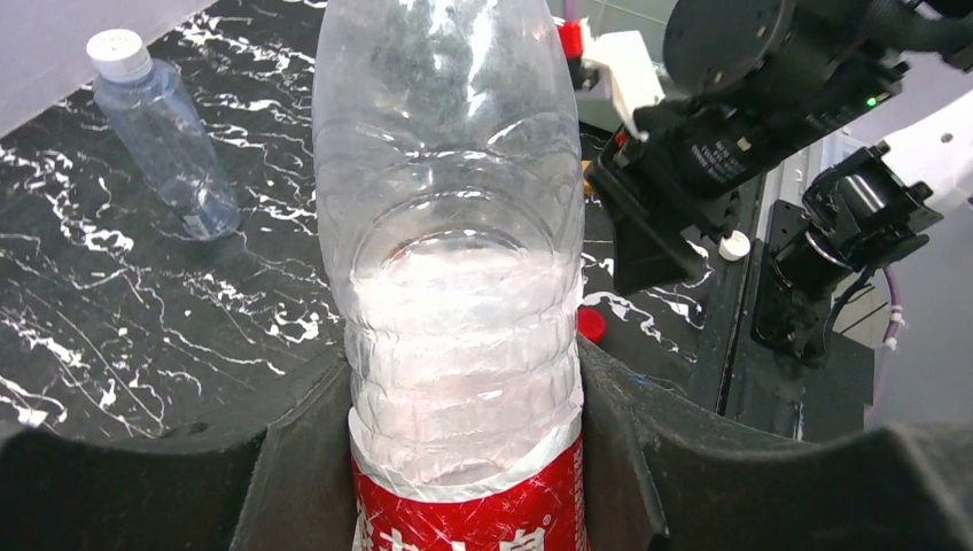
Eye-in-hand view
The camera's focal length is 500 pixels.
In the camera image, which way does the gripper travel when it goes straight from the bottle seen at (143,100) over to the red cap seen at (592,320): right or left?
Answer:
right
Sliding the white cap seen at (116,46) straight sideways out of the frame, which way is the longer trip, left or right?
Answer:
right
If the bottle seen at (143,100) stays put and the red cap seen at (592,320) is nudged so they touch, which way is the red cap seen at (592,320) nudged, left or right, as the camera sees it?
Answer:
left
